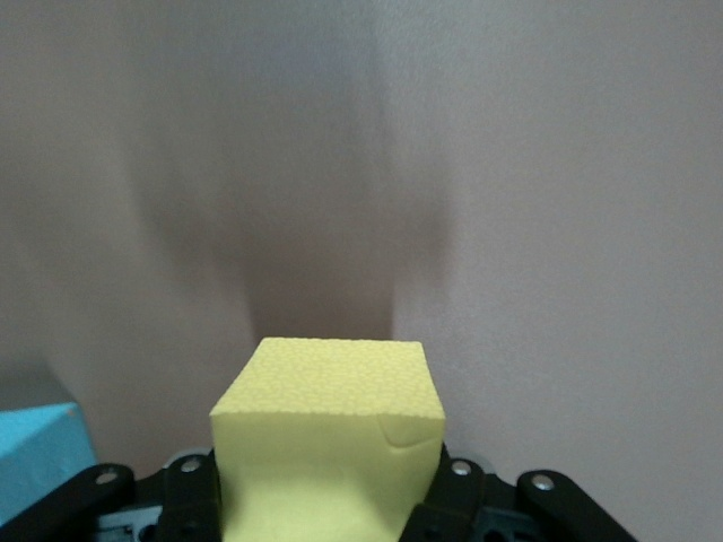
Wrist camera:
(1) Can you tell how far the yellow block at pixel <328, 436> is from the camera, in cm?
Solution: 10.4 cm, roughly.
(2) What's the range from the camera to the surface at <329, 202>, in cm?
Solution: Estimated at 20.1 cm.
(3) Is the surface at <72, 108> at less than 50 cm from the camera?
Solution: yes
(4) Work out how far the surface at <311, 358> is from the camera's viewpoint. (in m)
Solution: The camera is 0.137 m from the surface at <311, 358>.
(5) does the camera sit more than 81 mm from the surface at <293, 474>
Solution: yes
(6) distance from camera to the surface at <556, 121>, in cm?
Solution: Its depth is about 18.9 cm.
